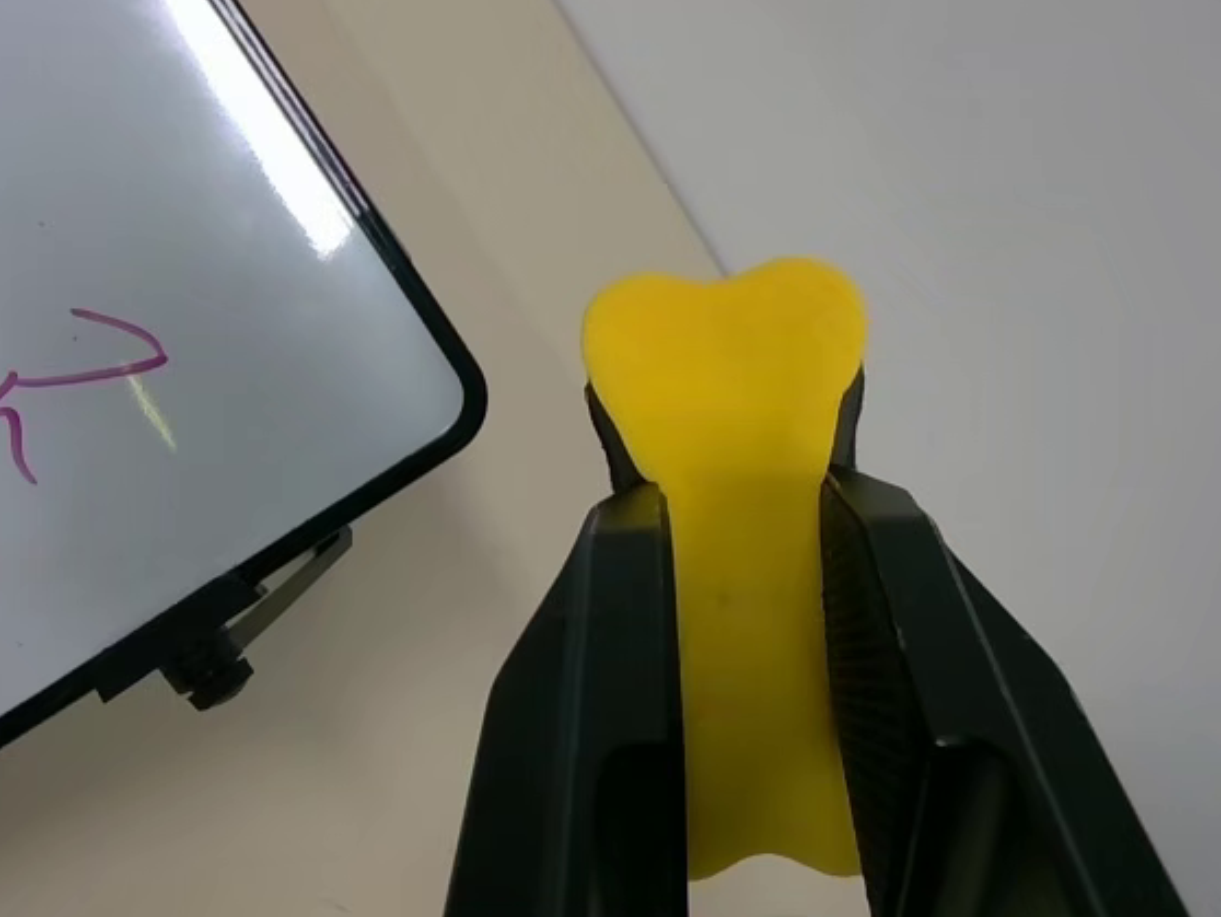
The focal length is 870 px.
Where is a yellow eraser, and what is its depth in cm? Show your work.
Position in the image: (723, 355)
Opposite edges: (722, 280), (738, 856)
Size in the image = sqrt((738 - 722)^2 + (856 - 280)^2) = 576 px
Real size ≈ 6.4 cm
Depth = focal length * real size / size in the image = 870 * 6.4 / 576 = 9.7 cm
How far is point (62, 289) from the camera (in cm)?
17.2
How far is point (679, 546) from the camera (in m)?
0.093
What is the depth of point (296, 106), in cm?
18.0
